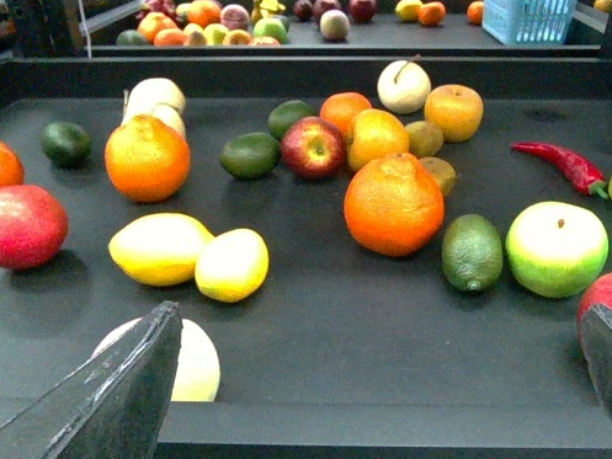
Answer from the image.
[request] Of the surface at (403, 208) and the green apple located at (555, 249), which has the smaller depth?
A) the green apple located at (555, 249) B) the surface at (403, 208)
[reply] A)
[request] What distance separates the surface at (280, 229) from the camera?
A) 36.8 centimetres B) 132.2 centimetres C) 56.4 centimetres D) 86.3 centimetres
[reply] C)
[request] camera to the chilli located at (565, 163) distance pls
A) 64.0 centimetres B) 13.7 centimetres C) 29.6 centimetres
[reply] A)
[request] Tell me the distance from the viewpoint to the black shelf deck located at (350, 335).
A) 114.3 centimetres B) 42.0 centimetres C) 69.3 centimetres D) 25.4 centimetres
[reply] B)
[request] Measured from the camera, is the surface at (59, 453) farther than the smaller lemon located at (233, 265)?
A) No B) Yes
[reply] A)
